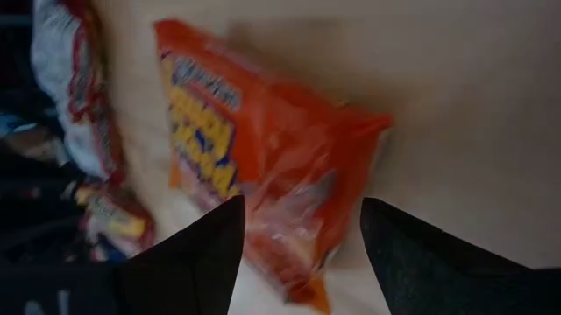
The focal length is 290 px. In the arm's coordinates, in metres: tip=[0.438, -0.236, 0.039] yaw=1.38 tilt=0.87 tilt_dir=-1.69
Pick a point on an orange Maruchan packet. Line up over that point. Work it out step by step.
Orange Maruchan packet: pixel (269, 145)
Spot straight below the gripper: (309, 209)
Error right in the image: about -0.018 m
Error up in the image: about 0.022 m
Image right, in the arm's axes = (cos(yaw), sin(yaw)) = (cos(1.38), sin(1.38)) = (0.190, 0.982)
Image up, in the arm's axes = (-sin(yaw), cos(yaw)) = (-0.982, 0.190)
Move = error right * image right + error up * image up = -0.018 * (0.190, 0.982) + 0.022 * (-0.982, 0.190) = (-0.025, -0.013) m
Target = tip + move = (0.438, -0.236) + (-0.025, -0.013) = (0.413, -0.249) m
Distance to move = sqrt((-0.025)^2 + (-0.013)^2) = 0.028 m
Already lined up (within 0.02 m)? 0.028 >= 0.02, so no
